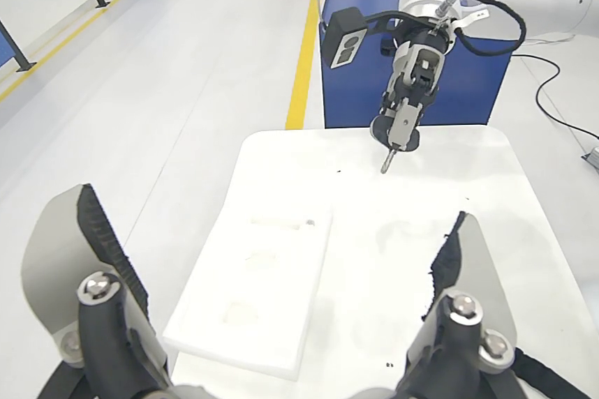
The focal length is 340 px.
Compared to 300 millimetres, is the white foam block at (x=244, y=305) wider?
1. Yes
2. No
2
